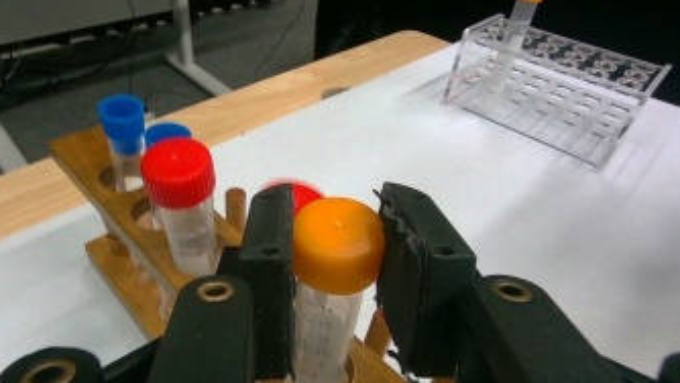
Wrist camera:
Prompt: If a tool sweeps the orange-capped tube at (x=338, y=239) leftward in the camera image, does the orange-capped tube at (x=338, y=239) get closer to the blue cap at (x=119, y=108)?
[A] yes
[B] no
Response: A

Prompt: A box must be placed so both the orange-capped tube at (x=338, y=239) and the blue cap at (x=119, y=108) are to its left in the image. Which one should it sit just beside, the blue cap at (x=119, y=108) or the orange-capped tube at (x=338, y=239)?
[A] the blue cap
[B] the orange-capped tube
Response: B

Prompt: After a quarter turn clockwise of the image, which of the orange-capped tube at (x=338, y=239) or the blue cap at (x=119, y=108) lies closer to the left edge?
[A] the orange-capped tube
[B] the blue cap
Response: A

